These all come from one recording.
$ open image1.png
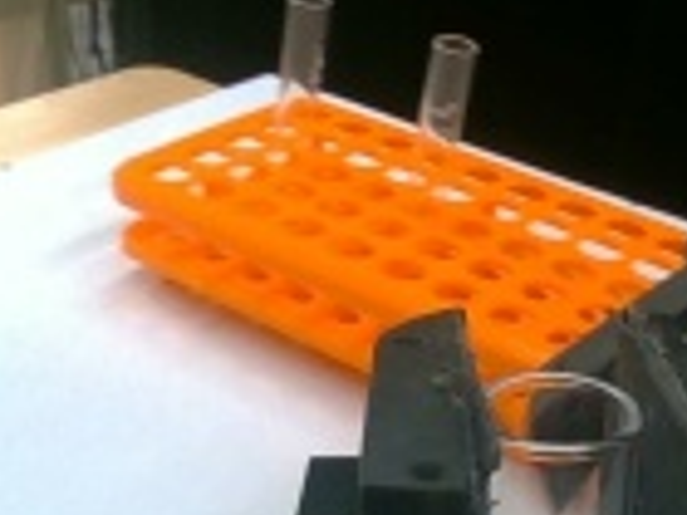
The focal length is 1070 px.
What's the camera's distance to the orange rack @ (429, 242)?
395 mm
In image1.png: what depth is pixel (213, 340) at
416 mm
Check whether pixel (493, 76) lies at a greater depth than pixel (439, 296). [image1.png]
yes
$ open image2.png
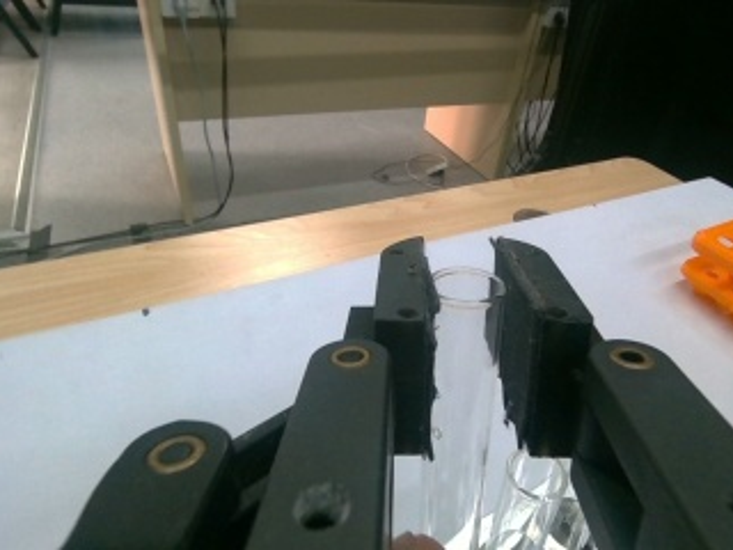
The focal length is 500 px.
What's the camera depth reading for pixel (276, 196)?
1737 mm
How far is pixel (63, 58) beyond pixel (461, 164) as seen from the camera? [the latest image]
768 mm
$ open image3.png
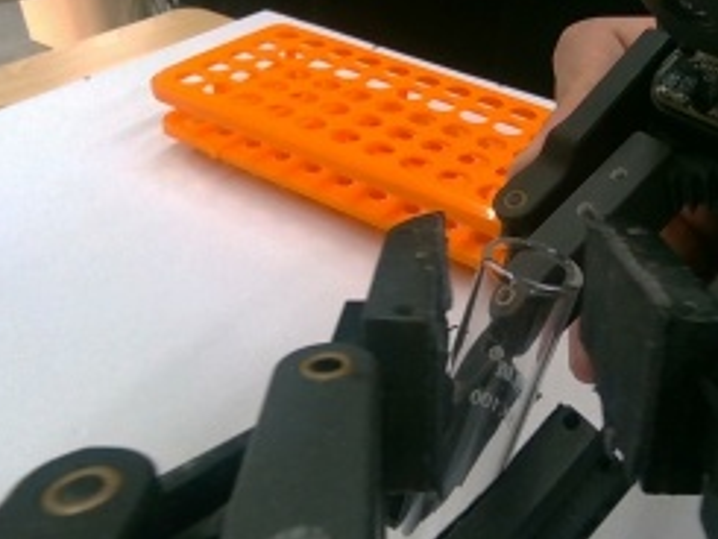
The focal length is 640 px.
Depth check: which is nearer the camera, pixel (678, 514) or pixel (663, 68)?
pixel (663, 68)
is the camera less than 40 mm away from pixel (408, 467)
no
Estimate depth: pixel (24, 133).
431 mm
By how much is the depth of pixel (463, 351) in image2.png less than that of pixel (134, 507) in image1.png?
242 mm
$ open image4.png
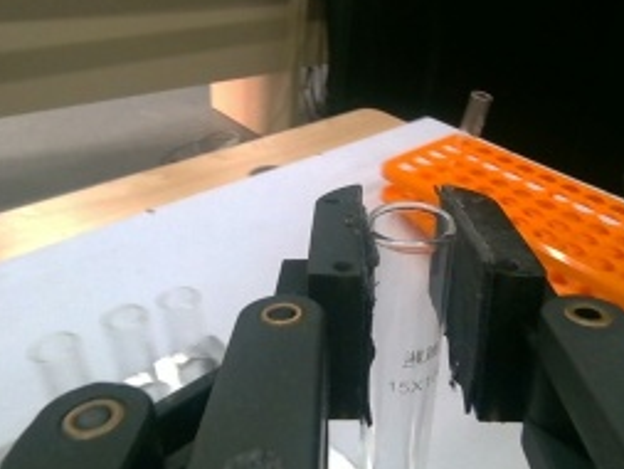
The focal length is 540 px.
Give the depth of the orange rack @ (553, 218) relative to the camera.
408 mm
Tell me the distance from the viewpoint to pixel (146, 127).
2198 mm
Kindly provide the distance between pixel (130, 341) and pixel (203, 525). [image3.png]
244 mm
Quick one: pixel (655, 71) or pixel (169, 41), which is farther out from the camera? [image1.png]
pixel (169, 41)
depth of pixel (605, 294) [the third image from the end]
358 mm
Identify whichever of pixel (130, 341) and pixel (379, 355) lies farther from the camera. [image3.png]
pixel (130, 341)
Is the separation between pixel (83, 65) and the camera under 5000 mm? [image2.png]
yes
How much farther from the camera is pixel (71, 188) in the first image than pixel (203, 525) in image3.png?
453 mm
